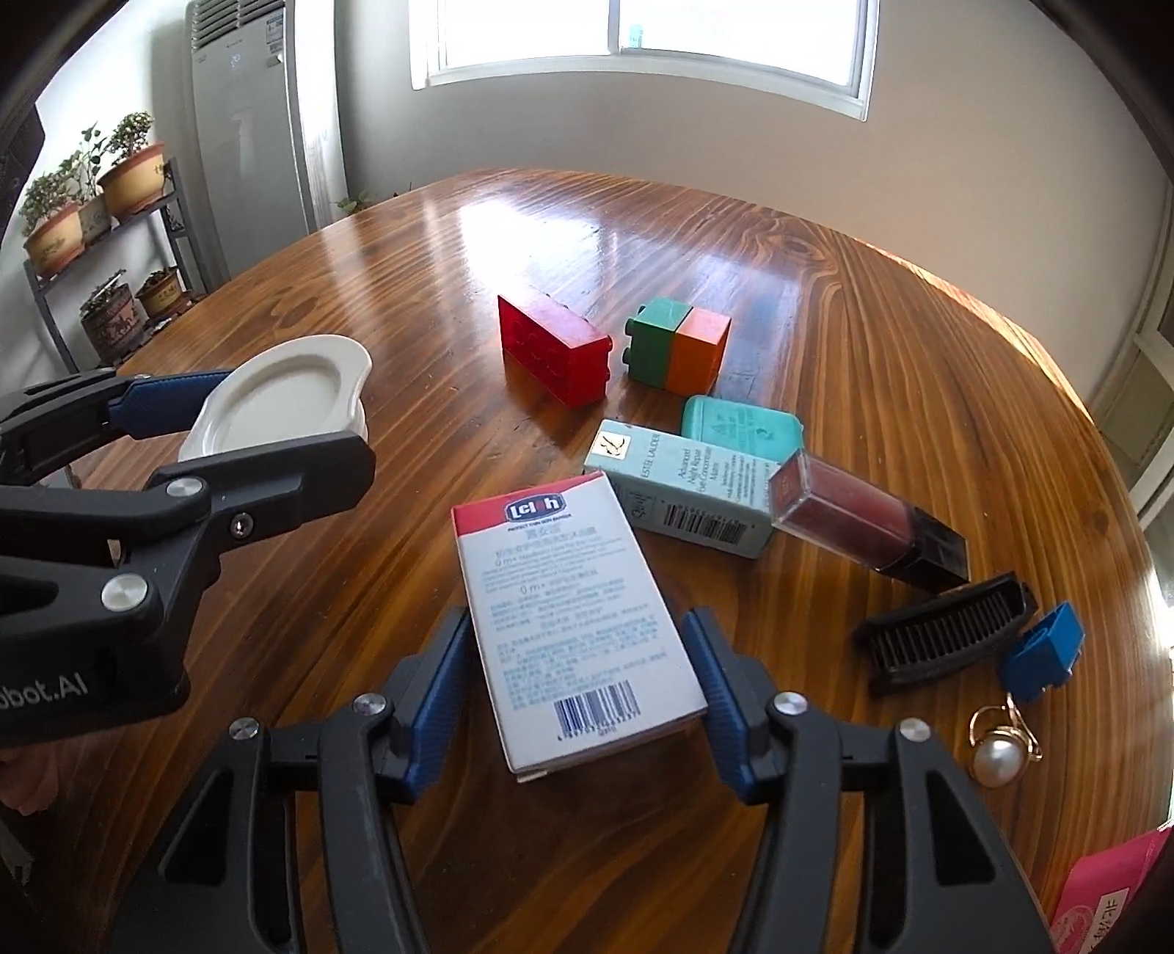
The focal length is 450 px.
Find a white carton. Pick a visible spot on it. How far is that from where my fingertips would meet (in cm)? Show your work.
Where the fingertips would meet: pixel (582, 626), depth ≈ 12.9 cm
White carton: pixel (585, 660), depth ≈ 9.8 cm
Ahead = object depth - fingertip depth = 9.8 - 12.9 = -3.1 cm
Right of the fingertips ≈ 0.0 cm
Down from the fingertips ≈ -0.1 cm
Total distance = √(ahead² + right² + down²) = √((-3.1)² + 0.0² + (-0.1)²) = 3.1 cm
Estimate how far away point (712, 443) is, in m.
0.15
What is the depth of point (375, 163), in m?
1.19
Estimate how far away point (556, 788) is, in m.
0.10
